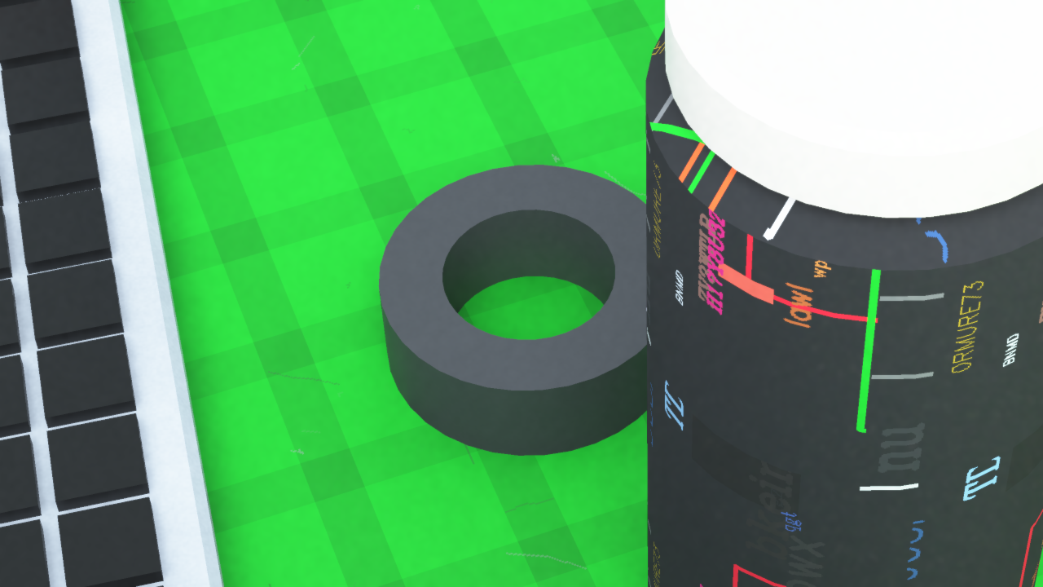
is the spot at pixel x=356, y=218 nearer to camera compared to the spot at pixel x=833, y=152
No
If I'm looking through this camera, how far away is the spot at pixel x=1005, y=247?
It's 31 cm away.
What distance is the spot at pixel x=228, y=70 from the camera at?
I'd estimate 52 cm.
So how far away from us is the spot at pixel x=552, y=564 in this picture?
44 cm, roughly.
